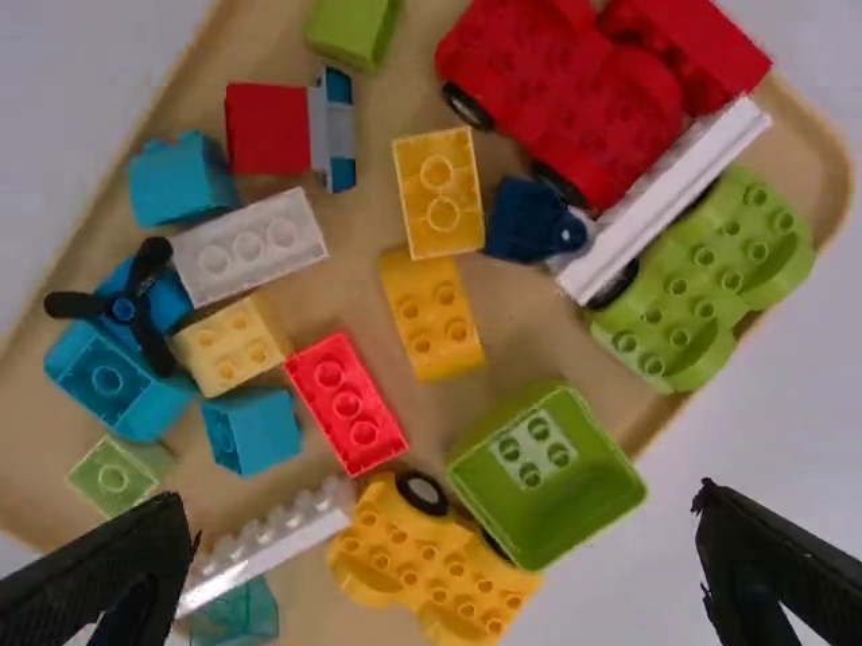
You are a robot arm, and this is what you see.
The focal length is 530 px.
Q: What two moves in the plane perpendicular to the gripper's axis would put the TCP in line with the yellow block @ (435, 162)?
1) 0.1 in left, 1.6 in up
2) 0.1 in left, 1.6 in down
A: 1)
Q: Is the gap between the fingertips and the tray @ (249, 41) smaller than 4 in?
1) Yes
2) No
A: 2)
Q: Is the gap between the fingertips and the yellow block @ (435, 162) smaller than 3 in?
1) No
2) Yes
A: 1)
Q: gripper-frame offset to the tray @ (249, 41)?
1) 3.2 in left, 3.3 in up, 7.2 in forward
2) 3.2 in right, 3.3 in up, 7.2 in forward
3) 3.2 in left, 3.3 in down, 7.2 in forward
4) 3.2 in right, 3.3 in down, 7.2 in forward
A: 1)
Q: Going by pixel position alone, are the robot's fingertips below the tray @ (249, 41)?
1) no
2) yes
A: 2)
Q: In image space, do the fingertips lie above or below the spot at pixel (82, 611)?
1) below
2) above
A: 2)
